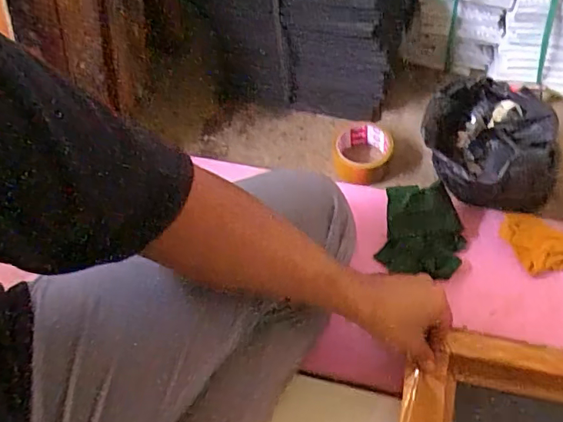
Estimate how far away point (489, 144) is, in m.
0.648
